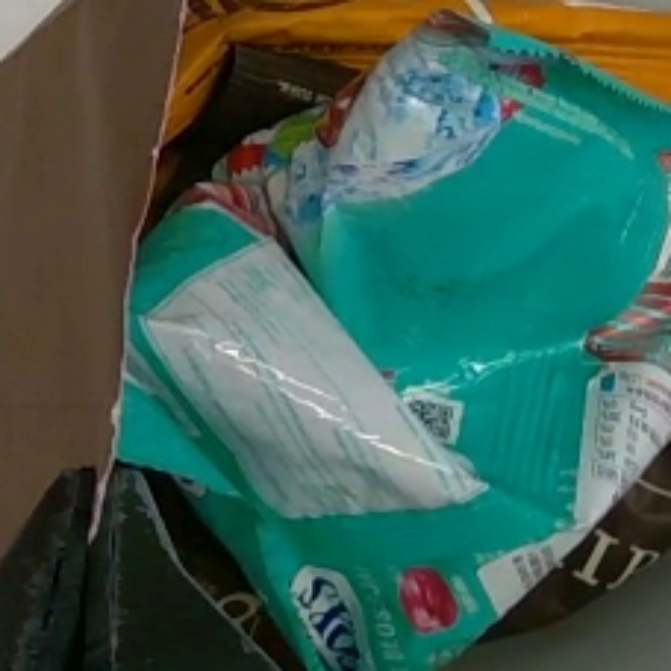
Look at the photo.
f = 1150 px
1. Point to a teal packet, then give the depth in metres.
504,283, 0.21 metres
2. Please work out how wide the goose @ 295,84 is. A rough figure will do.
I don't see any goose in this image.
